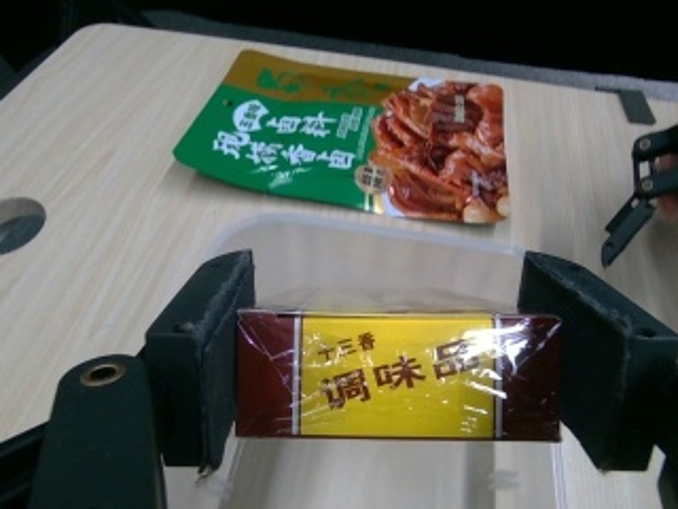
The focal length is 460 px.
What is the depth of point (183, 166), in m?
0.333
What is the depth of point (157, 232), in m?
0.298
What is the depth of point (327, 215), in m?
0.310
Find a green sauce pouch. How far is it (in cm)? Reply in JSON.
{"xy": [380, 143], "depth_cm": 33.8}
